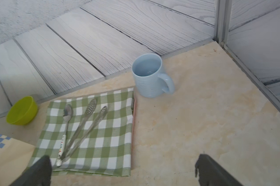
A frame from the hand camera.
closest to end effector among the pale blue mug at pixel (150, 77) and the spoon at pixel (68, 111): The pale blue mug.
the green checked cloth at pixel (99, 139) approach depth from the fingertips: 9 inches.
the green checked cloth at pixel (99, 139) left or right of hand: Left.
